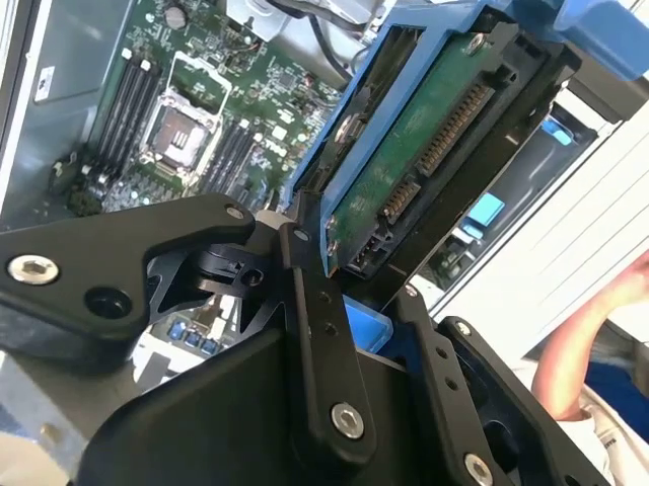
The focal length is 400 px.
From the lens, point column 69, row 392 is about 2.4 inches away.
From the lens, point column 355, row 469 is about 2.4 inches away.
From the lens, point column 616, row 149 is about 19.5 inches away.
